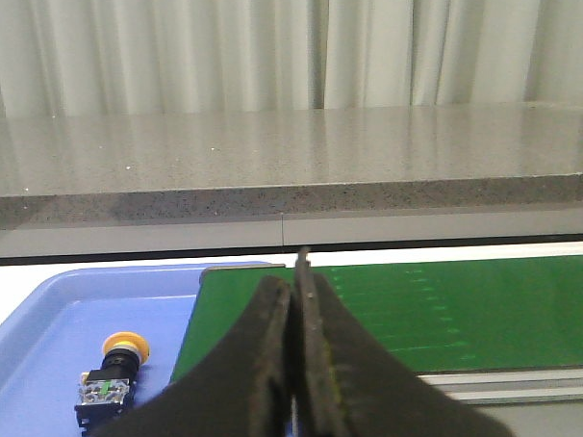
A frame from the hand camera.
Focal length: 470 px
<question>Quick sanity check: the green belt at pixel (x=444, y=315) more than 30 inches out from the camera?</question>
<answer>Nope.</answer>
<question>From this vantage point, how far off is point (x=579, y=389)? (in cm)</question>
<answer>31.1 centimetres.</answer>
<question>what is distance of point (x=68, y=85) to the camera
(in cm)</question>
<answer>112.4 centimetres.</answer>
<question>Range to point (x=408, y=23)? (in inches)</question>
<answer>42.9 inches.</answer>
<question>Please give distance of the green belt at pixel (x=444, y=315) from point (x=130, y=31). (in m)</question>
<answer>1.007 metres.</answer>
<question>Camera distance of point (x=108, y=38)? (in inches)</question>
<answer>42.8 inches.</answer>
